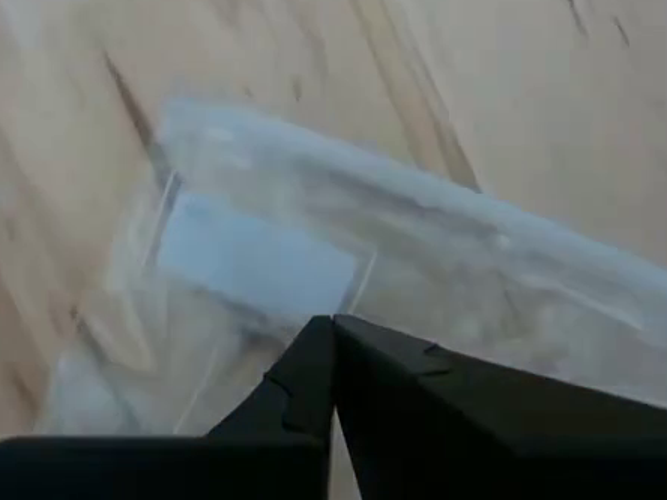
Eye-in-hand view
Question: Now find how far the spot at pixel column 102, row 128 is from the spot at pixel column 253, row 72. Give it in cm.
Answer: About 3.7 cm, straight-line.

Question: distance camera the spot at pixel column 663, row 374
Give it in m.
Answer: It's about 0.106 m away.

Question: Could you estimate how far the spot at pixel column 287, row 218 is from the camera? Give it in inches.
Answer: Maybe 4.2 in.

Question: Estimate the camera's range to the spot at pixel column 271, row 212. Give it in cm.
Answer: 10.6 cm or so.

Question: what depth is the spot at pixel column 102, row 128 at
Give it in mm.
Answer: Its depth is about 106 mm.

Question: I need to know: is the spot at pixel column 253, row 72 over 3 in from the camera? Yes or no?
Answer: Yes.

